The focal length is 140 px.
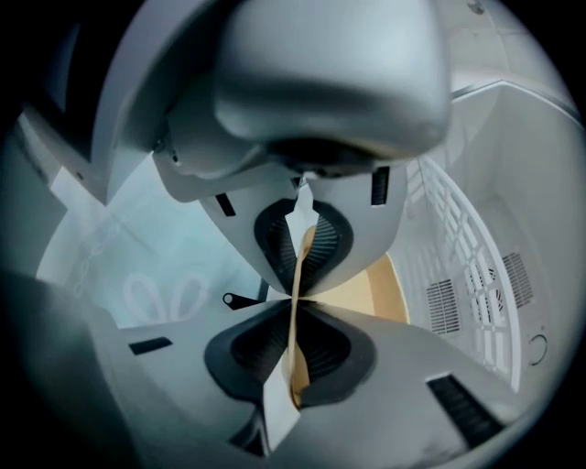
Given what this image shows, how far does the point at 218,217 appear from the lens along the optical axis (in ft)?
0.290

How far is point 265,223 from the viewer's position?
89 mm

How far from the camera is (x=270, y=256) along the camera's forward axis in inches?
4.12

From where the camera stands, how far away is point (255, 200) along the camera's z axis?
0.249ft

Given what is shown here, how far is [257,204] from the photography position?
7.8 cm

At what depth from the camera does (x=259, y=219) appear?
0.086 m

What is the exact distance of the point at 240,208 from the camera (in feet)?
0.265
